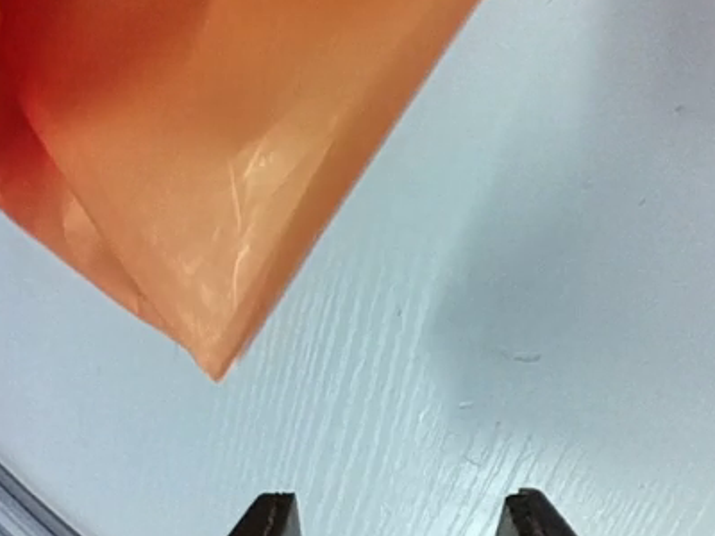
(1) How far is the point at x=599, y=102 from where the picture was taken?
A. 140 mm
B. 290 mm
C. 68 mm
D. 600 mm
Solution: A
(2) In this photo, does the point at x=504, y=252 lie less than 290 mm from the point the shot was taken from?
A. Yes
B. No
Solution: A
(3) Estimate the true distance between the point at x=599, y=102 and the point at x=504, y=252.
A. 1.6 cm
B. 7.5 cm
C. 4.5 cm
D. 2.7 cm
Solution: C
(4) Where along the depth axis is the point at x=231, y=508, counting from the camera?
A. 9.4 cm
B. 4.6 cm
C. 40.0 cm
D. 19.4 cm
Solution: D
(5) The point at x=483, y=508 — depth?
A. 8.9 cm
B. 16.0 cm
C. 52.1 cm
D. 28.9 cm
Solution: B
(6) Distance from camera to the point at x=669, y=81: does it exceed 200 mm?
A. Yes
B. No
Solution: B
